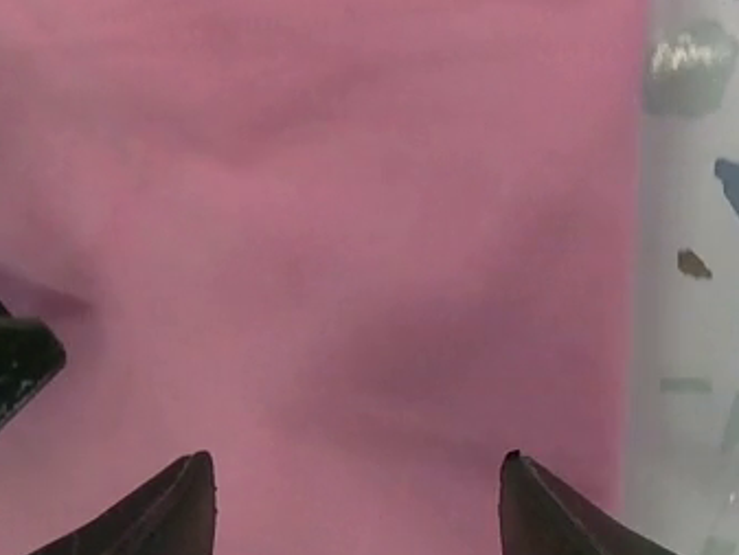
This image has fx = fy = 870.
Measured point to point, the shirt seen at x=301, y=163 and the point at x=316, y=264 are 22 mm apart.
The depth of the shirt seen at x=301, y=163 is 191 mm.
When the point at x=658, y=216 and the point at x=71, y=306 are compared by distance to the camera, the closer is the point at x=658, y=216.
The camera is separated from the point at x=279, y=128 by 191 mm.
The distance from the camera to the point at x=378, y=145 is 184 mm.
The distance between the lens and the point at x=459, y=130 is 178 mm.
